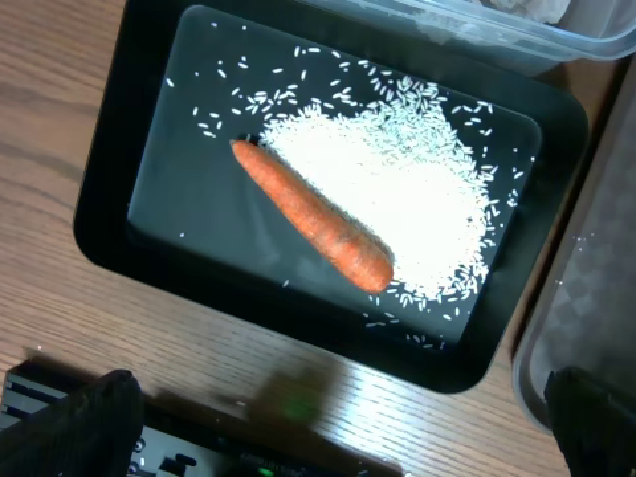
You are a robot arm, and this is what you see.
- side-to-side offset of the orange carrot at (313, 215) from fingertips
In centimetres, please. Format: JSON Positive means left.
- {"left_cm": 1.7}
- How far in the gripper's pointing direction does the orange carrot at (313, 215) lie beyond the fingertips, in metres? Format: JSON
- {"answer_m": 0.180}
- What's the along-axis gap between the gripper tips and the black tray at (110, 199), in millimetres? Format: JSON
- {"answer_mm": 197}
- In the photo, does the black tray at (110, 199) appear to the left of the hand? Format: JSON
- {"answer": true}
